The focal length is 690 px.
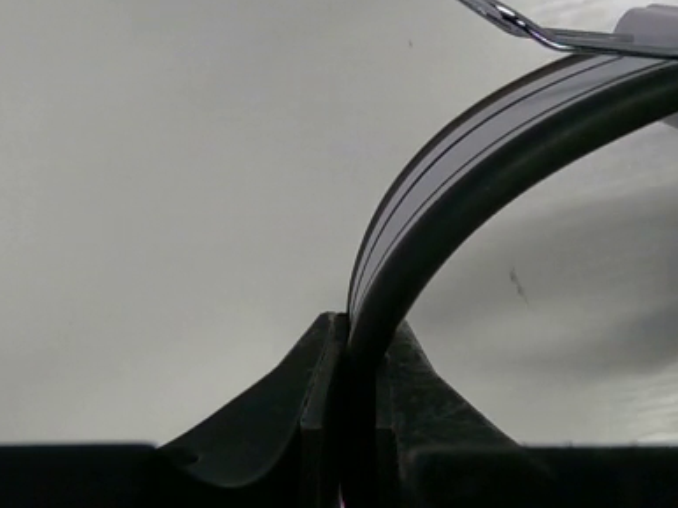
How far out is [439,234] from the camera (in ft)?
0.35

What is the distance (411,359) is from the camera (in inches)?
4.45

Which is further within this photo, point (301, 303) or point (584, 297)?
point (301, 303)

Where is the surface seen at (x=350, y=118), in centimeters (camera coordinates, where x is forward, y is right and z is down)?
(27.6, 0.5, -5.4)

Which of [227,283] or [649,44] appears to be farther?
[227,283]

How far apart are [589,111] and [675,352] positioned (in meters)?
0.19

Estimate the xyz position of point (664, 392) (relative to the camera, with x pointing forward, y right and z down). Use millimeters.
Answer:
(255, 125, 53)

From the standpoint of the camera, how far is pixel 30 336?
32.6 cm

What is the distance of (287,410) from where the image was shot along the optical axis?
0.302 feet

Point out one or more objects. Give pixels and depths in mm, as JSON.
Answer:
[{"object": "headband", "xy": [429, 181], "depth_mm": 118}]

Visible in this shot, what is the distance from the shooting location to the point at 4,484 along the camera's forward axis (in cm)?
3.4

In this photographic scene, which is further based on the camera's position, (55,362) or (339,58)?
(55,362)

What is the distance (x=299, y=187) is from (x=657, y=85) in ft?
0.65

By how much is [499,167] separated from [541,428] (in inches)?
7.60

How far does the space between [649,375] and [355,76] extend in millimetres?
163

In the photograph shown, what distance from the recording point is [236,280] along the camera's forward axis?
29.6 centimetres

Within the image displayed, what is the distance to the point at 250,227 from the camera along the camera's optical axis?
11.50 inches

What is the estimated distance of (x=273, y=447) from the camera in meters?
0.08
